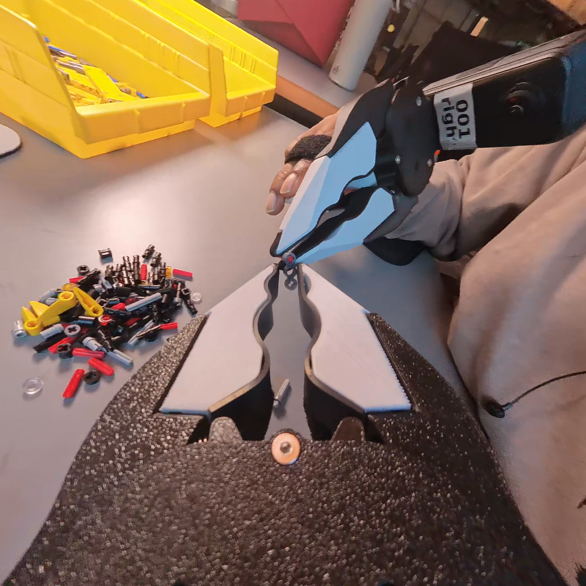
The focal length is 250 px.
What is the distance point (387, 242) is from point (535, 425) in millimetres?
252

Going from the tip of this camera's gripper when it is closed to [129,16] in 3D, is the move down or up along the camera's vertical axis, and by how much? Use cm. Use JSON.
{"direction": "up", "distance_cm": 35.0}

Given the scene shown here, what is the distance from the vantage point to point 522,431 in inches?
7.69

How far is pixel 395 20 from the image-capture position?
417.3cm

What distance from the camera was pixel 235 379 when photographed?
7.1 cm

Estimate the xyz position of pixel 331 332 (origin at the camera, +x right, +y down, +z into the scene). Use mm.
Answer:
(14, 14, 88)

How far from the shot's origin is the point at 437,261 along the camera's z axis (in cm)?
41.9

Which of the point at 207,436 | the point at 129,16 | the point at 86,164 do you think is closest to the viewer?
the point at 207,436

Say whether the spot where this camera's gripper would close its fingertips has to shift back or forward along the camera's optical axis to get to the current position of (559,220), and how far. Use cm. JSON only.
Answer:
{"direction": "forward", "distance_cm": 7.2}

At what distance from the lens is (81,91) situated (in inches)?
12.51

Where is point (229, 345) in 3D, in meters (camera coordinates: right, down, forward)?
(-0.021, 0.017, 0.083)

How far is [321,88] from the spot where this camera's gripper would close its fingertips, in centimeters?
69.2

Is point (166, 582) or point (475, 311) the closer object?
point (166, 582)

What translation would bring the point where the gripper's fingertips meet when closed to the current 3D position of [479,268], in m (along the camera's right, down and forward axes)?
(0.213, -0.014, 0.128)

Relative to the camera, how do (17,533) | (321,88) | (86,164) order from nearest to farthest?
1. (17,533)
2. (86,164)
3. (321,88)

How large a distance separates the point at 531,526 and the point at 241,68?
0.746 metres

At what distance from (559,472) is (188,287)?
31.1 cm

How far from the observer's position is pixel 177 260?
226 mm

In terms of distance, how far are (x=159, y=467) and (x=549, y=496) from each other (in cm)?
26.6

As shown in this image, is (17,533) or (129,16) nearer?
(17,533)

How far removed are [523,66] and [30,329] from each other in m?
0.307

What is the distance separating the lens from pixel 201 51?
0.322m

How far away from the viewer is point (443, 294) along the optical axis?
0.360 meters

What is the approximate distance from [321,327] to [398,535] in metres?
0.061

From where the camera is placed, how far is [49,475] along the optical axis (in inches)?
4.77

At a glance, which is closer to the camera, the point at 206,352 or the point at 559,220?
the point at 206,352

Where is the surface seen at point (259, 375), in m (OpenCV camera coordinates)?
(-0.010, 0.024, 0.072)
